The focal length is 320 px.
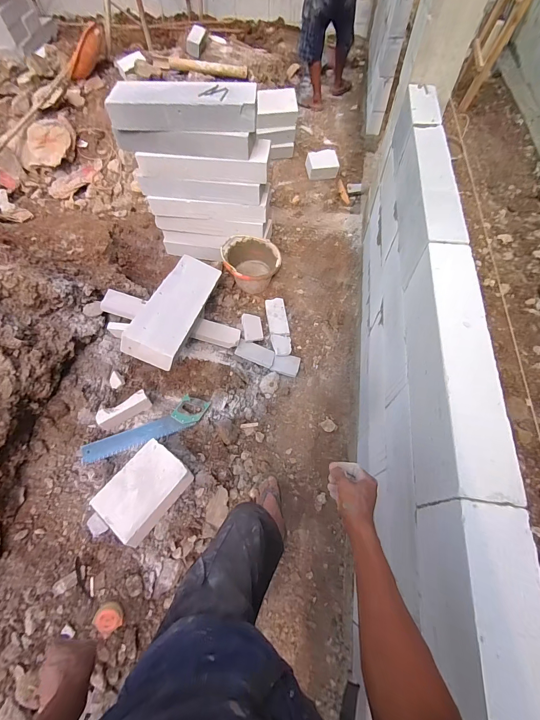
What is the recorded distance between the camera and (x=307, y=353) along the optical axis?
151.7 centimetres

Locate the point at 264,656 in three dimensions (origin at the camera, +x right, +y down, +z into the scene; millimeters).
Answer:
(-8, 441, 485)

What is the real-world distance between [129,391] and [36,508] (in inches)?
19.16

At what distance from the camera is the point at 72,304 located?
46.69 inches

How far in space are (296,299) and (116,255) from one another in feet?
3.177

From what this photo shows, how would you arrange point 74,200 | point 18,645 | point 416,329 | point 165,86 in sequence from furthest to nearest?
point 74,200 → point 165,86 → point 18,645 → point 416,329

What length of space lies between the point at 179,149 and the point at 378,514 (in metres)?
1.518

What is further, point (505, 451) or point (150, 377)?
point (150, 377)

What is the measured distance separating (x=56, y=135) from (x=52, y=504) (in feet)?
7.017

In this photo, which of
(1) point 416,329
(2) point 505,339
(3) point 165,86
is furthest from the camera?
(2) point 505,339

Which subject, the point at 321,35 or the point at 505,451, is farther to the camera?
the point at 321,35

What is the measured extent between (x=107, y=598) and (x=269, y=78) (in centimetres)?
301.0

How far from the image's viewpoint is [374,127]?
2099 mm

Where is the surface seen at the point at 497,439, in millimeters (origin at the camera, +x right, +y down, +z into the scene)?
(385, 135, 550)

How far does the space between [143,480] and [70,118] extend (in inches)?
88.77

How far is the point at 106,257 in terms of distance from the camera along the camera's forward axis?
1.575 m

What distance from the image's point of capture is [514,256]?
170.6 centimetres

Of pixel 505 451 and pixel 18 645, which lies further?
pixel 18 645

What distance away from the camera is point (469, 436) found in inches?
21.67

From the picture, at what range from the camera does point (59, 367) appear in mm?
1154

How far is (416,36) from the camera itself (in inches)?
43.80

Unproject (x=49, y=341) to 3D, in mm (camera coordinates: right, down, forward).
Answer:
(-801, -70, 1135)

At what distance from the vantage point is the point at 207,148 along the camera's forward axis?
1288mm
